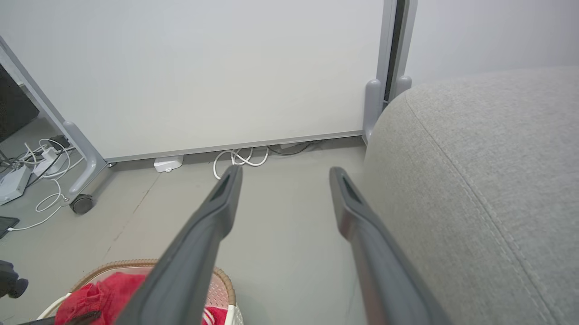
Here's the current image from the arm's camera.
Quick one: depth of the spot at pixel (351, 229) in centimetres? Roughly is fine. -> 8
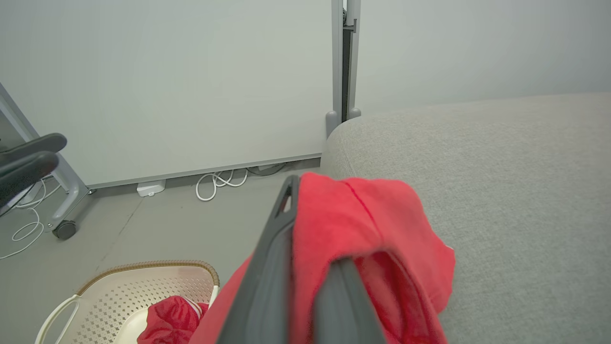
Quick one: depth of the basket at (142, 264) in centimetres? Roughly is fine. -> 47
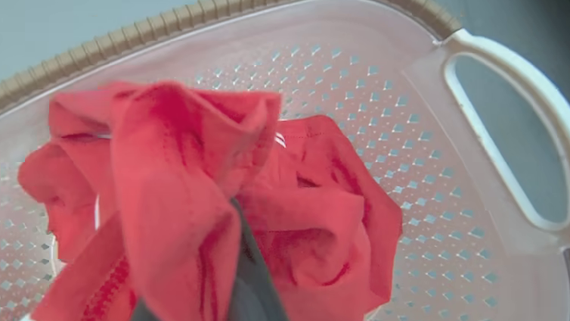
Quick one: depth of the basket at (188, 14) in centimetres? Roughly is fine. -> 18
